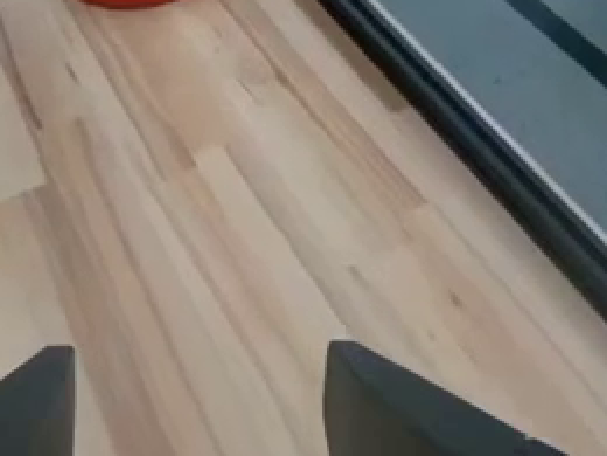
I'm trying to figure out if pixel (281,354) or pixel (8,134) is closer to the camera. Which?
pixel (281,354)
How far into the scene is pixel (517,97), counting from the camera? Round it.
181 cm
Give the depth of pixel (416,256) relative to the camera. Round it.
48 cm
